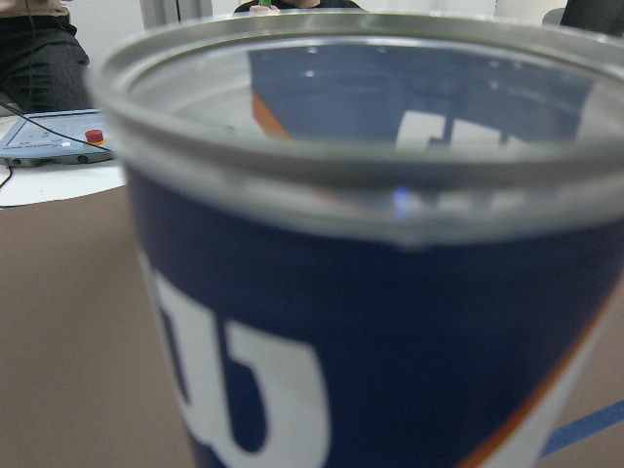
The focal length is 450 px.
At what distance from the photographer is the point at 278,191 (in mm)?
122

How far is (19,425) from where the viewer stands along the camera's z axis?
0.253 metres

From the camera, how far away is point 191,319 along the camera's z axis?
0.131m

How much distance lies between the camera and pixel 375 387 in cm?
11.6

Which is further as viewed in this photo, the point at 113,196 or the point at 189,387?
the point at 113,196

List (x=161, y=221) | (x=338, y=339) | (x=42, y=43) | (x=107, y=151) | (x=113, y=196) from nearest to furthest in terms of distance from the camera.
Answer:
(x=338, y=339) < (x=161, y=221) < (x=113, y=196) < (x=107, y=151) < (x=42, y=43)

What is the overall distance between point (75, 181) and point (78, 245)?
1.279 feet

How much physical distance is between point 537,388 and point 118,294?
297 millimetres

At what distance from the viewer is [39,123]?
0.885 metres

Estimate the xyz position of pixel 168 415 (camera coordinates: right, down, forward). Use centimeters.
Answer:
(-8.3, 10.3, 25.9)

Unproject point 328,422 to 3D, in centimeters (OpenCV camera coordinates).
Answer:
(0.4, 4.8, 11.7)

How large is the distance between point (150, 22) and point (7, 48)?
1015mm

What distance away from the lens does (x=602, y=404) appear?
0.267m

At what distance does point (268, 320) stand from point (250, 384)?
0.020 metres

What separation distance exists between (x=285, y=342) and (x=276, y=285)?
14 millimetres

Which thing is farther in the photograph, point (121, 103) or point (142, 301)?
point (142, 301)

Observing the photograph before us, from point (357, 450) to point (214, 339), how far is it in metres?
0.048

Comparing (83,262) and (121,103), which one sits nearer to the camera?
(121,103)

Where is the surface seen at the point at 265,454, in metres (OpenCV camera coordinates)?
(-0.013, 0.060, 0.123)

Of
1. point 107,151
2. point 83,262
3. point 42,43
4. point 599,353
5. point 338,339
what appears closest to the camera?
point 338,339

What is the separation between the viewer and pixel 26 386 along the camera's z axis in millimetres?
276

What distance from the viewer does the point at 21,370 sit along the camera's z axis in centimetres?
28.6

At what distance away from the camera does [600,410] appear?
0.263 m
